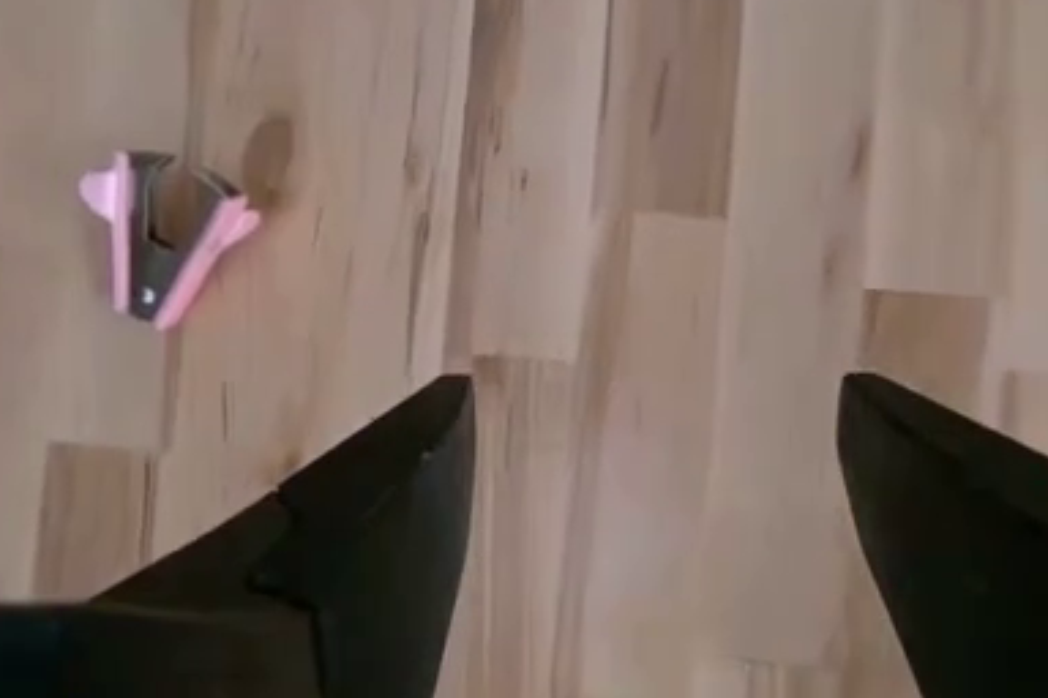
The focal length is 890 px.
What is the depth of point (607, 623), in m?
0.278
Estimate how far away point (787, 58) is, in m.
0.285
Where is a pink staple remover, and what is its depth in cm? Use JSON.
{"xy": [162, 268], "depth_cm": 28.1}
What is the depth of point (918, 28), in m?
0.282
